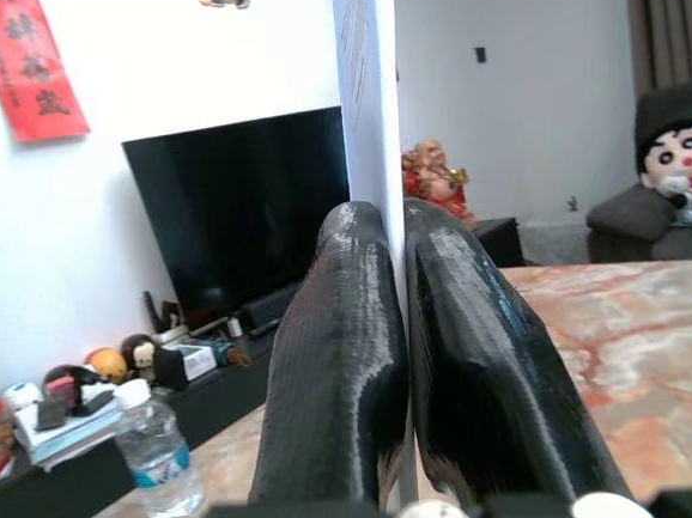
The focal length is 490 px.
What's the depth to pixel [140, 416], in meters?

Estimated at 0.432 m.

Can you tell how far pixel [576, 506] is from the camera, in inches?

It's about 2.3 in away.

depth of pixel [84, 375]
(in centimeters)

About 108.9 cm.

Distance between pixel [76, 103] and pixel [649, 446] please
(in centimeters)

Just about 150.3 cm.

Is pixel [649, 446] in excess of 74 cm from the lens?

no

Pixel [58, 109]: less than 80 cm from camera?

no

